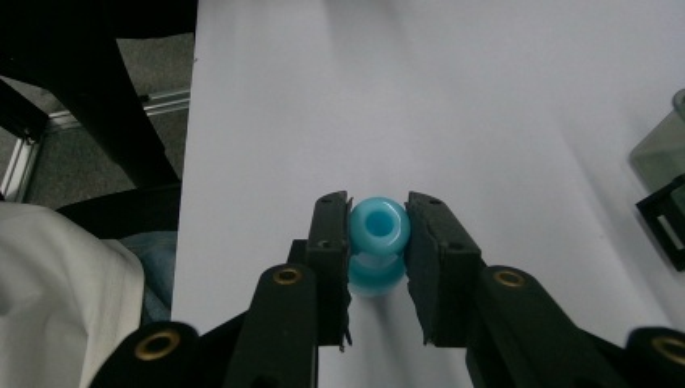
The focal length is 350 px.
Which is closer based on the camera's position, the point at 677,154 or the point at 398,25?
the point at 677,154

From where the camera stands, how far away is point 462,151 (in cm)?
16.0

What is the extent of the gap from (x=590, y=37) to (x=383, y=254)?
0.187 m

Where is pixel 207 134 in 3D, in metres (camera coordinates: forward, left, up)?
(0.181, 0.069, 0.030)

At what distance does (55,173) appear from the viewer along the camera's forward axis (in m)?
0.904

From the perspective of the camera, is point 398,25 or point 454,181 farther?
point 398,25

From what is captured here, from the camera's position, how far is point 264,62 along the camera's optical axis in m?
0.203

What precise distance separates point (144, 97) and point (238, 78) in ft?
3.217

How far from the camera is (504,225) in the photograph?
14.1cm

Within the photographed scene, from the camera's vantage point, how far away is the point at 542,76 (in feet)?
0.577

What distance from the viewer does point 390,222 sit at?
0.271 ft

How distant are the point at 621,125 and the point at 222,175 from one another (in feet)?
0.608

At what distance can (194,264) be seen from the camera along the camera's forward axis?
148mm

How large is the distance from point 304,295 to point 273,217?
0.316 feet

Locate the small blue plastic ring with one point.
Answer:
[380,227]

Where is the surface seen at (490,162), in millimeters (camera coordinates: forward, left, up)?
(156, -66, 14)

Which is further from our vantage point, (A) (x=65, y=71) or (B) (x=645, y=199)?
(A) (x=65, y=71)

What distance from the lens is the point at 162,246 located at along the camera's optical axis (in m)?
0.273
